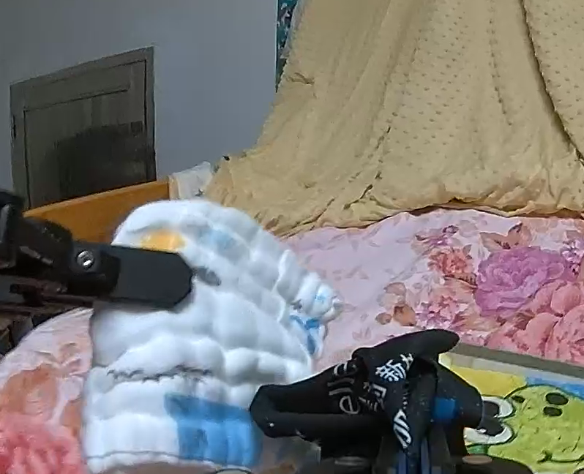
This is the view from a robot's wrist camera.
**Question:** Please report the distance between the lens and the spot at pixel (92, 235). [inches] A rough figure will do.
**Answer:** 28 in

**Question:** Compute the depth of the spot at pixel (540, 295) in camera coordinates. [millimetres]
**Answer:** 627 mm

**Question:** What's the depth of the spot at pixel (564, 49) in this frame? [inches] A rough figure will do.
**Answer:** 33 in

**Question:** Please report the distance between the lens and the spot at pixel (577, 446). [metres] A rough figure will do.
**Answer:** 0.41 m

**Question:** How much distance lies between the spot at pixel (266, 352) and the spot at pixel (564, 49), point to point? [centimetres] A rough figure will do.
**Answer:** 88 cm

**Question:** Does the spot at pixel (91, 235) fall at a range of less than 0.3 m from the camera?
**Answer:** No

